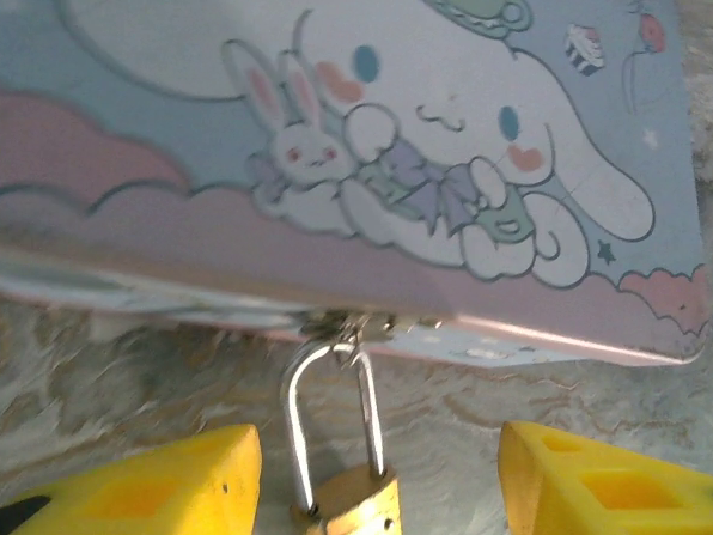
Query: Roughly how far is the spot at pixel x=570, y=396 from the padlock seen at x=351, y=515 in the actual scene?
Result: About 11.4 centimeters.
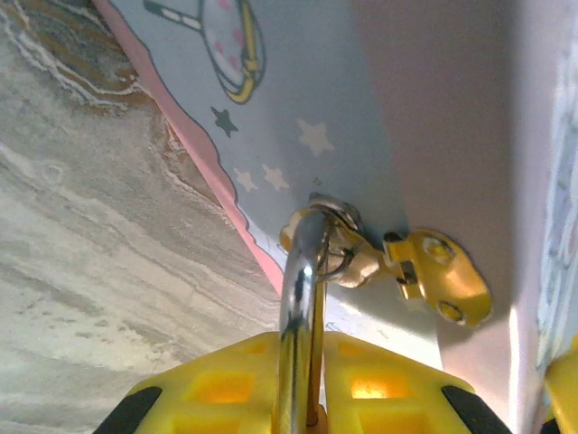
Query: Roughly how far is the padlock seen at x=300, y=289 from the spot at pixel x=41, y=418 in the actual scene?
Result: About 6.5 centimeters.
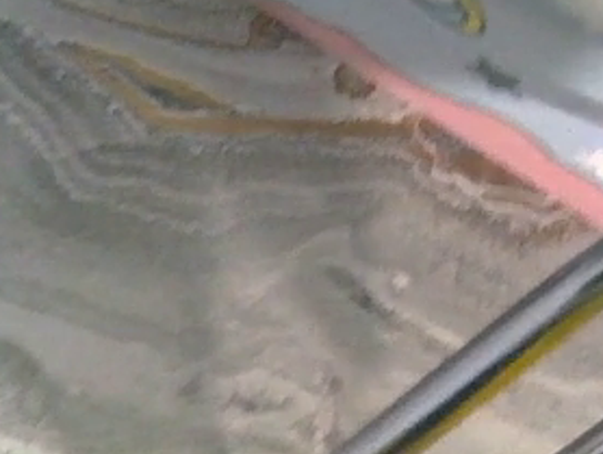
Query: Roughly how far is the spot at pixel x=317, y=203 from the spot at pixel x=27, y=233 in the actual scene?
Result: About 3.5 centimeters.
